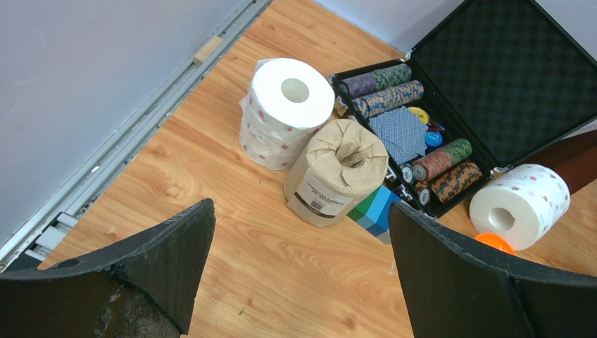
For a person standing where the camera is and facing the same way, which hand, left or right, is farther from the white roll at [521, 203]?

left

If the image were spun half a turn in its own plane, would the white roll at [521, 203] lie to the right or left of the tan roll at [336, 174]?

left

